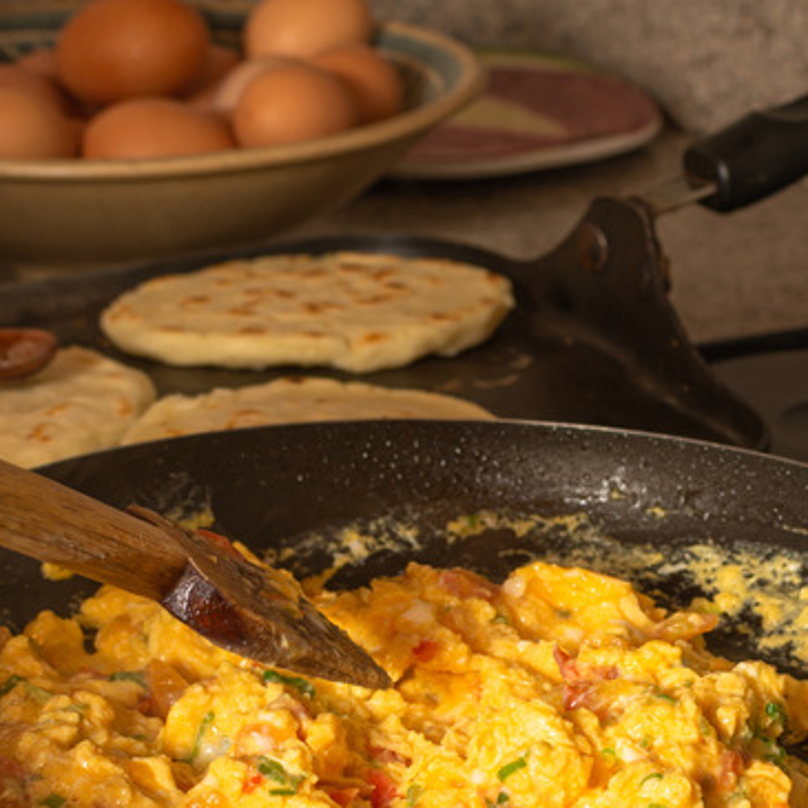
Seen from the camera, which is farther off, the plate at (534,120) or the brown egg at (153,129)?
The plate, I'd say.
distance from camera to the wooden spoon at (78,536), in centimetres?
53.7 centimetres, roughly.
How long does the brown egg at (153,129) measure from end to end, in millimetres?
It's 51 millimetres long.
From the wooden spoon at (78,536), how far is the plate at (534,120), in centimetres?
That's roughly 59.4 centimetres.
